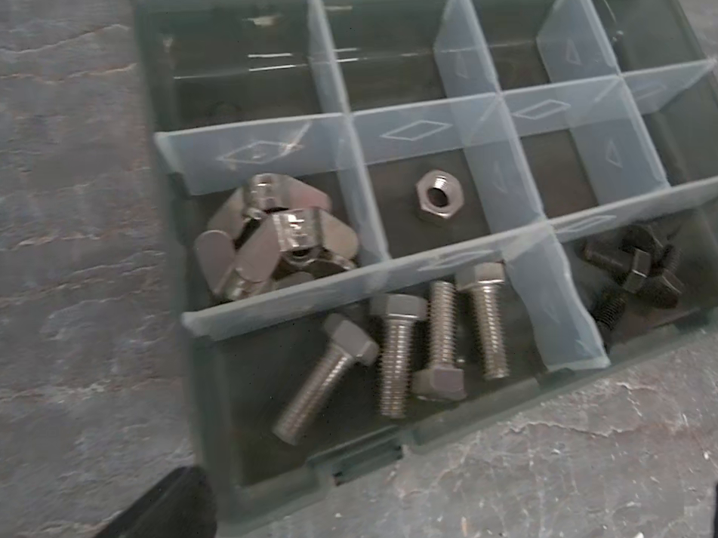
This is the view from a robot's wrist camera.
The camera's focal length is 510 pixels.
**Question:** Work out how far point (108, 281) is from the camera's viewpoint. Report lengths in metres.
**Answer:** 0.245 m.

**Question:** What's the as-the-crow-flies distance from point (702, 217) to point (611, 243)? Report lengths in metres.
**Answer:** 0.075 m.

**Question:** I want to know how far point (702, 217) is from the camera. Report lengths in metres.
**Answer:** 0.280 m.

**Question:** Estimate, in the real 3D scene, the distance from point (285, 447) to point (0, 488). Report lengths in metres.
**Answer:** 0.099 m.

**Question:** Depth to point (266, 113), please. Report lengths in metres.
**Answer:** 0.269 m.

